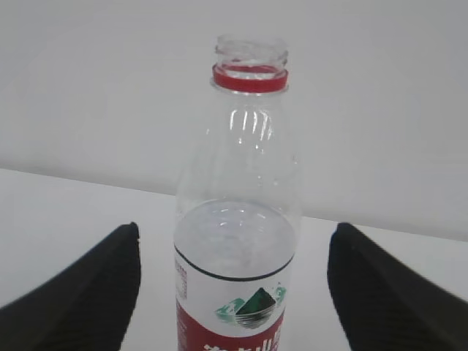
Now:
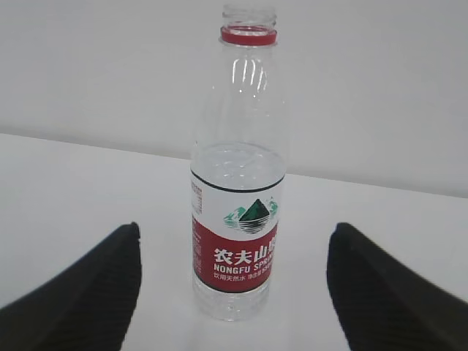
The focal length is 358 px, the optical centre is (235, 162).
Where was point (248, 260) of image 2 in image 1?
out of view
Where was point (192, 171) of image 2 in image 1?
[175, 246]
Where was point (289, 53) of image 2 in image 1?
[294, 82]
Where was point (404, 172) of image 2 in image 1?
[421, 214]
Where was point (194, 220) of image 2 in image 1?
[178, 304]
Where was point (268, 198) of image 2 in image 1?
[275, 285]
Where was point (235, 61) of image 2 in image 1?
[232, 112]
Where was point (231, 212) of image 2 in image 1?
[225, 304]
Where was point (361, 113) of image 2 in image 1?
[374, 148]
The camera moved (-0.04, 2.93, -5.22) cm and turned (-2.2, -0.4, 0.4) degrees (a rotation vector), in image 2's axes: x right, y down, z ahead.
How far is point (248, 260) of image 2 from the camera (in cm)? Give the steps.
Same point in image 1: out of view, so can't triangulate
Depth: about 24.8 cm
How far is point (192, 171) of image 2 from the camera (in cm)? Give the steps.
Same point in image 1: (175, 246)
Lens distortion: small
Without the rotation = (175, 246) rotated by (2.2, 0.4, -0.4) degrees = (179, 232)
Parallax in y = 232 - 171 = 61 px
Pixels from centre = 232 - 162 = 70 px
Depth = (focal length * move down - pixels from centre * move ahead) / parallax = (358 * 2.93 - 70 * (-5.22)) / 61 = (1048.94 - (-365.4)) / 61 = 1414.34 / 61 = 23.2 cm
